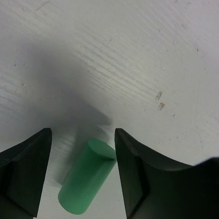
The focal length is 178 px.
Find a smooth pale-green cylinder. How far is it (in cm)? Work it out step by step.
Position in the image: (87, 177)
Endpoints: (71, 168), (101, 186)
Apparent size = sqrt((101 - 71)^2 + (186 - 168)^2) = 35 px
Real size: about 2.9 cm
Depth = focal length * real size / apparent size = 178 * 2.9 / 35 = 14.7 cm
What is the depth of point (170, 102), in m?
0.166
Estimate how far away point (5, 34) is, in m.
0.123
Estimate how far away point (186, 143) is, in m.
0.186
